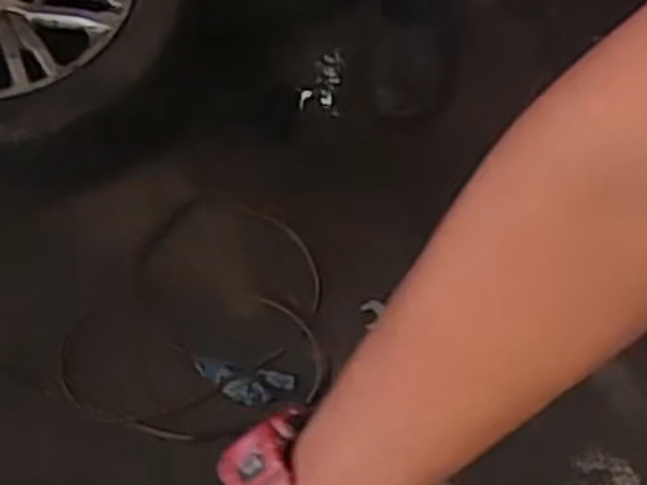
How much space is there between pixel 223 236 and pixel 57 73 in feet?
1.021

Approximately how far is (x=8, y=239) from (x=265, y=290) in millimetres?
353

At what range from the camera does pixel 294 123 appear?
4.748 feet

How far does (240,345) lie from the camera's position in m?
1.279

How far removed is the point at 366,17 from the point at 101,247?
1.791ft

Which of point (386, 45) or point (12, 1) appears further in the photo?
point (386, 45)

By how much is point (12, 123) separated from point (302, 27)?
483mm

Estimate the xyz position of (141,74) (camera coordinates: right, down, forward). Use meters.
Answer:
(-0.252, -0.232, 1.270)

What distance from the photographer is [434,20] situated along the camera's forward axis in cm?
144.9

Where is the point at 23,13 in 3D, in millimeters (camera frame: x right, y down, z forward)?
(-404, -308, 1232)

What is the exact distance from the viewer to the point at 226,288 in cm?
129.4

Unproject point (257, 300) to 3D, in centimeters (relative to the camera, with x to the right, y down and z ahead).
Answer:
(-9.2, 8.1, 129.2)

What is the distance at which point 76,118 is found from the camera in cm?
118.8

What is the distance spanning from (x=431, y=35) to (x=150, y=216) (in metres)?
0.531

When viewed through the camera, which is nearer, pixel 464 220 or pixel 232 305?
pixel 464 220

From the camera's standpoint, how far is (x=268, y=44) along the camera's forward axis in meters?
1.409

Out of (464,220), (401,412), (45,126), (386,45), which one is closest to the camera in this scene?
(464,220)

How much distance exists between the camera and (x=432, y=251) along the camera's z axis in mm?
355

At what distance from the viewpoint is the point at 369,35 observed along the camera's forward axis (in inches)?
56.48

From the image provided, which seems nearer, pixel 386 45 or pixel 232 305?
pixel 232 305

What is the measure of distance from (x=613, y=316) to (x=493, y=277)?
1.84 inches

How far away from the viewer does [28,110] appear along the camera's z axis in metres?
1.170

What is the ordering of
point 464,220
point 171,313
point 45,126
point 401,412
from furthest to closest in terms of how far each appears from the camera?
point 171,313
point 45,126
point 401,412
point 464,220
